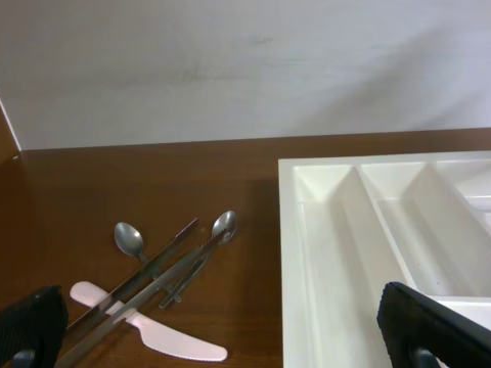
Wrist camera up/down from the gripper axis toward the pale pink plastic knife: down
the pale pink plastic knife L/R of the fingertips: left
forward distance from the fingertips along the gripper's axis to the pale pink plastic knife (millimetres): 118
